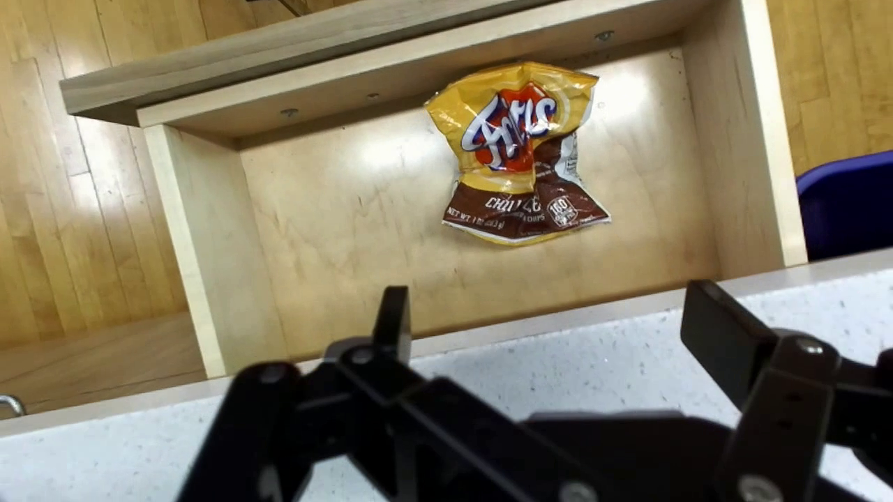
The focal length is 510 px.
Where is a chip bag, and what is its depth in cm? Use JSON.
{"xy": [510, 113], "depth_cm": 33.0}
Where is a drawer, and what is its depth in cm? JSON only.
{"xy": [305, 161], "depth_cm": 40.3}
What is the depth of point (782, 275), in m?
0.246
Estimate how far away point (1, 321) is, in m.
1.282
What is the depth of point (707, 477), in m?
0.082
